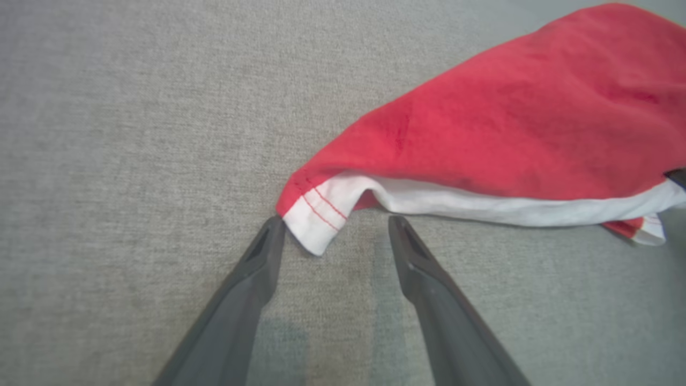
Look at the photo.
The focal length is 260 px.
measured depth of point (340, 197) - 10 cm
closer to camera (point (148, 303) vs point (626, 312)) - Point (148, 303)
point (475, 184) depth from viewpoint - 10 cm
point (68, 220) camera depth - 8 cm
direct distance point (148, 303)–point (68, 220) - 4 cm
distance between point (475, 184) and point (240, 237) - 9 cm
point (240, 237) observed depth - 10 cm
